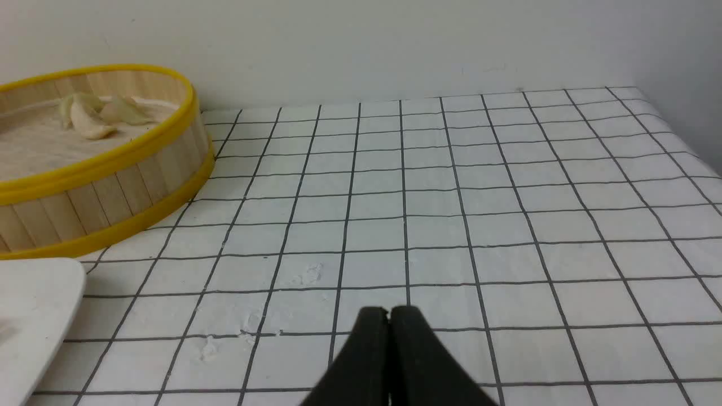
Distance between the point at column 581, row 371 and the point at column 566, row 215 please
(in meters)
0.332m
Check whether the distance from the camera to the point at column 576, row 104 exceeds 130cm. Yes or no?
No
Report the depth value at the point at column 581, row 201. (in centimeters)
41.1cm
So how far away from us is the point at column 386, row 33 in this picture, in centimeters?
55.1cm
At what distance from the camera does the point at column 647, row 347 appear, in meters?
0.290m
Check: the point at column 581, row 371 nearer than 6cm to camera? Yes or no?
No
